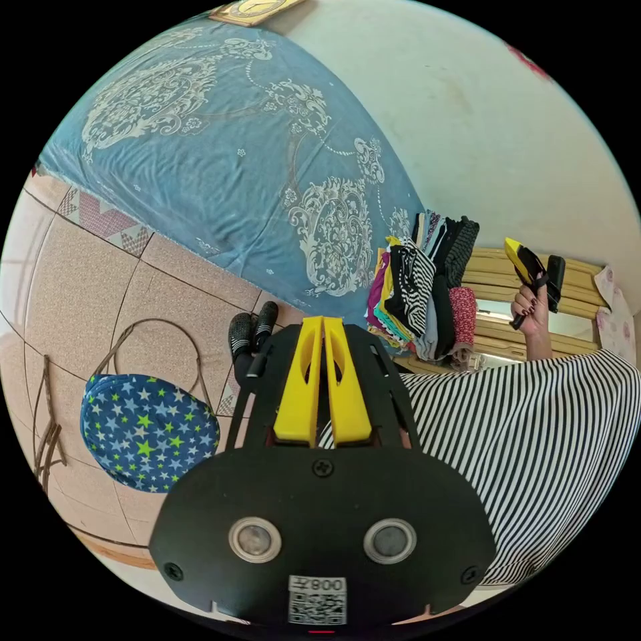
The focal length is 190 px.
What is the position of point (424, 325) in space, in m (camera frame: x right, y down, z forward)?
(0.400, -0.005, 0.682)

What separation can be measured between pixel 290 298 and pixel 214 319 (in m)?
0.416

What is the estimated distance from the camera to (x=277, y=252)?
1.288ft

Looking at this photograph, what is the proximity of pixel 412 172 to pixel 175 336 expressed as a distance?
1445 mm

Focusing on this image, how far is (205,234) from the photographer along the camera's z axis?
334 mm

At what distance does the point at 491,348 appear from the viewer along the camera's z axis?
0.823m

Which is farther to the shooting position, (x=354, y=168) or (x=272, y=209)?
(x=354, y=168)

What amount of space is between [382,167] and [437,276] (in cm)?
58.0

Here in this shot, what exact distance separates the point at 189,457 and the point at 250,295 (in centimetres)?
70.3

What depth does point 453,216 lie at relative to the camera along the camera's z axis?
2.963 ft

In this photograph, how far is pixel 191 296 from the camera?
652 mm

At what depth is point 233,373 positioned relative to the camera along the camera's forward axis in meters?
0.842

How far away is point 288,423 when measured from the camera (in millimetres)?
64

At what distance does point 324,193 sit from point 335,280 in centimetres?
25.1

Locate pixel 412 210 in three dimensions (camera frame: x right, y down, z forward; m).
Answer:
(0.499, -0.647, 0.859)

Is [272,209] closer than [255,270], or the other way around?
[272,209]

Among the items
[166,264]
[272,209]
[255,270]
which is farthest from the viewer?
[166,264]

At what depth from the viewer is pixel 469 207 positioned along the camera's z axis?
78.1cm

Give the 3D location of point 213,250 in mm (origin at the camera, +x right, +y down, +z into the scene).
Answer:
(-284, -197, 410)

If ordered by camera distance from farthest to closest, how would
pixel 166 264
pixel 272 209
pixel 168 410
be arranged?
pixel 166 264 > pixel 272 209 > pixel 168 410

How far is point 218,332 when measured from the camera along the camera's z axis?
2.499ft

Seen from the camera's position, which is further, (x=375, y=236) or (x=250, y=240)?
(x=375, y=236)

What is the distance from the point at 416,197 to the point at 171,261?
130.8 centimetres
